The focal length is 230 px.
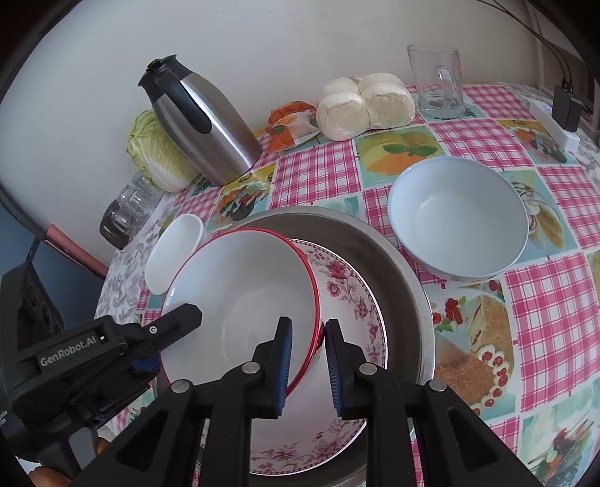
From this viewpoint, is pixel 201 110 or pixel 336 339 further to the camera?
pixel 201 110

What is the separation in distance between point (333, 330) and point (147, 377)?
14.9 centimetres

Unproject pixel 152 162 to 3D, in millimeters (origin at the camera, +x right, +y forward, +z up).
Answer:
(-319, 372, 213)

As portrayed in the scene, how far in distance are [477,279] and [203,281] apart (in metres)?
0.186

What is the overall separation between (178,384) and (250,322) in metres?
0.099

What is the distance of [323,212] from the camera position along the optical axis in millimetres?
184

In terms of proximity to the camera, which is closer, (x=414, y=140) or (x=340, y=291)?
(x=340, y=291)

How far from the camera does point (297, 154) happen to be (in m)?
0.341

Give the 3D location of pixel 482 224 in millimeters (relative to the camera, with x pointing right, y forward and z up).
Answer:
(147, 147, 33)

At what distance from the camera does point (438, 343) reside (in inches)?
5.91

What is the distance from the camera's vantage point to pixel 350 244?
164 millimetres

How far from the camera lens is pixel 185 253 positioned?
31.5 centimetres

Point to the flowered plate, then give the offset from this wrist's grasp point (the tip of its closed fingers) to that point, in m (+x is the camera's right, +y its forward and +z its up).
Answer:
(348, 299), offset (0.030, 0.031, 0.011)

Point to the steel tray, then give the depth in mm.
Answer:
(408,285), 131 mm

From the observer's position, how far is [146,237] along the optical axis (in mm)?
477

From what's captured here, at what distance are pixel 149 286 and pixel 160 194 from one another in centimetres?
40.0

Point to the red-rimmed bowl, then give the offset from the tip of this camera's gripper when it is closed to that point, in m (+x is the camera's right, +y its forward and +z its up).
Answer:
[240,299], offset (-0.050, 0.041, 0.010)

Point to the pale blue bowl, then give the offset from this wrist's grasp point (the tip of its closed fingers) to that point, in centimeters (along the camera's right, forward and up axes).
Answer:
(457, 217), offset (12.9, 3.2, 7.6)

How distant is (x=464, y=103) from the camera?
0.255 meters

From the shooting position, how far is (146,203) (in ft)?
1.580
